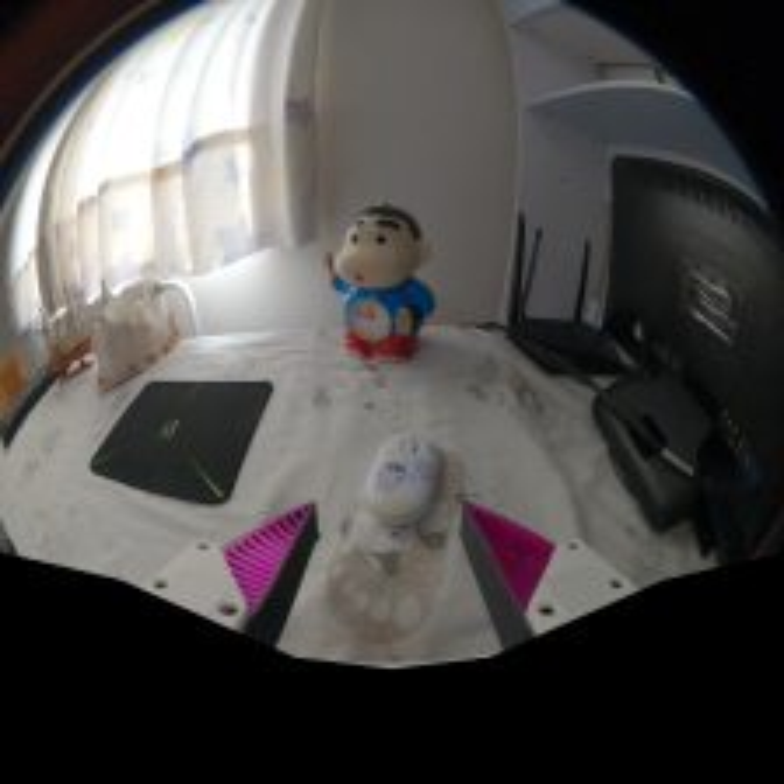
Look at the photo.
the pale computer mouse or the cartoon figurine nearer to camera
Reply in plain English.
The pale computer mouse sits closer.
Would you mind estimating how wide the pale computer mouse is? Reply in plain English.
Approximately 2.6in.
Based on this photo, what's the distance between the black mouse mat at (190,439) and the white table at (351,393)? Reply in plain English.
8.4in or so.
